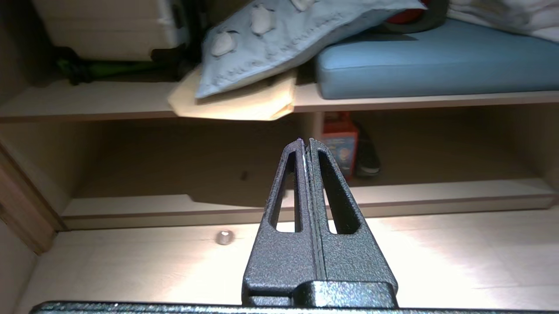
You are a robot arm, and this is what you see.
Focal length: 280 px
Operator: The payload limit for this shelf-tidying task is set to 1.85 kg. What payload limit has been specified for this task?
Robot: The specified payload limit is 1.85 kg.
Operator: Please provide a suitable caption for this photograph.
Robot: A robotic gripper faces wooden shelving that holds assorted household items.
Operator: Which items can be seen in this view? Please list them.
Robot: Gripper, wooden shelves, blue cushion-like item, patterned pale blue item, red box, small round knob-like object
Operator: What's the camera depth reading for the point at (436,191)? Tell me briefly.
Robot: About 36.3 inches from the camera.
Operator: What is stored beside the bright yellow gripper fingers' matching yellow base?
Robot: The gripper fingers and their base are black, not yellow.
